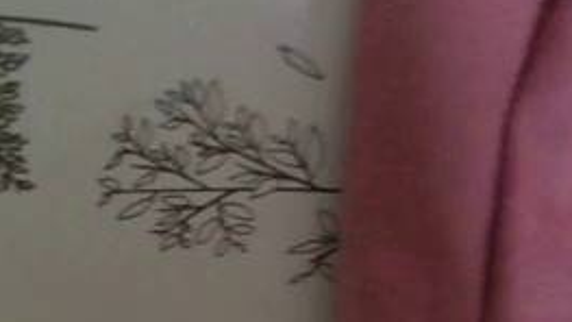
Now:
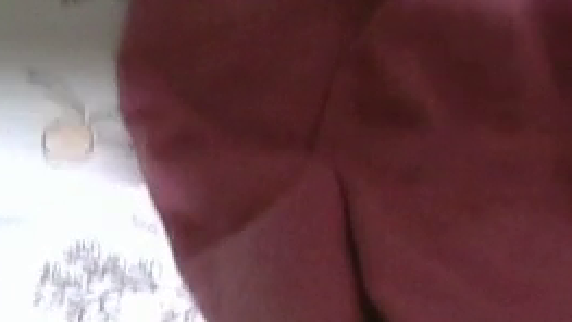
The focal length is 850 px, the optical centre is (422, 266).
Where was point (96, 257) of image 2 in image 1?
[215, 122]
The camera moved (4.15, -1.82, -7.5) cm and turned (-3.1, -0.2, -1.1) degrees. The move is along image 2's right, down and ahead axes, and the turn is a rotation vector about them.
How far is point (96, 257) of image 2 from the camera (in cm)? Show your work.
Same point in image 1: (215, 122)
Lens distortion: small
With the camera's turn undone = (215, 122) rotated by (3.1, 0.2, 1.1) degrees = (219, 70)
Shift in y = 70 - 257 = -187 px
Pixels from centre = 70 - 266 = -196 px
Depth = (focal length * move down - pixels from centre * move ahead) / shift = (850 * (-1.82) - (-196) * (-7.5)) / (-187) = (-1547 - 1470) / (-187) = -3017 / (-187) = 16.1 cm
